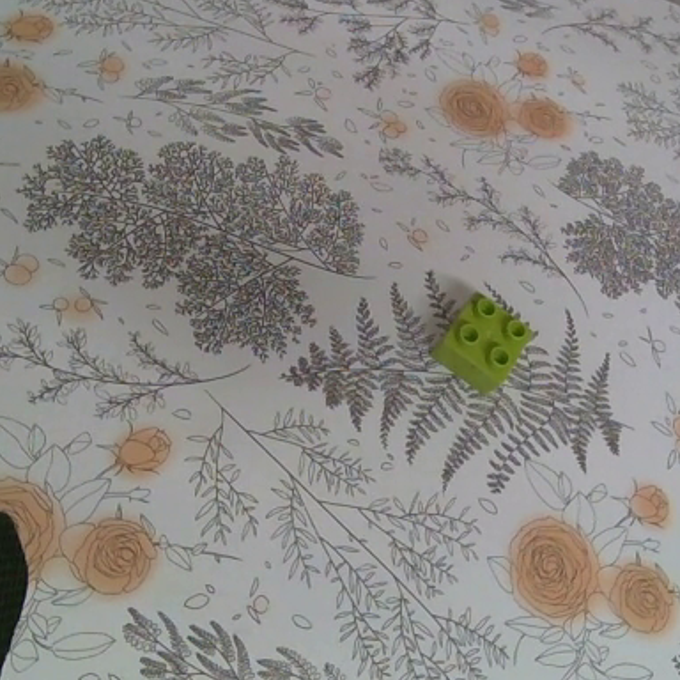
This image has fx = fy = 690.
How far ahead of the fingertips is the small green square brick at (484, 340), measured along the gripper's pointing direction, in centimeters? That'd be 19.2 centimeters.
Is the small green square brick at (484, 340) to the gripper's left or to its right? Right, judging by the image.
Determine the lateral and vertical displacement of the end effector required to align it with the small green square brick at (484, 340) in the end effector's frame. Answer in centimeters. Go 5.9 centimeters to the right and 8.1 centimeters down.
